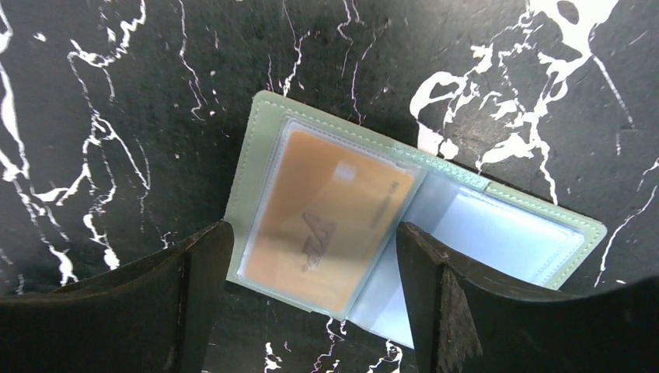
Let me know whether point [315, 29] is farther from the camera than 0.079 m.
yes
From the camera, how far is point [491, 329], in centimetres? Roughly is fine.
Depth: 6 cm.
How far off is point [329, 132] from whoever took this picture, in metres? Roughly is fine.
Somewhere near 0.14 m.
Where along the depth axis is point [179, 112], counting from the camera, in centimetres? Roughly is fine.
It's 15 cm away.
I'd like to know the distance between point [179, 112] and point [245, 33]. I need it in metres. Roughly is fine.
Around 0.05 m.
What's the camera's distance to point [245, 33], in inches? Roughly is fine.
Roughly 5 in.
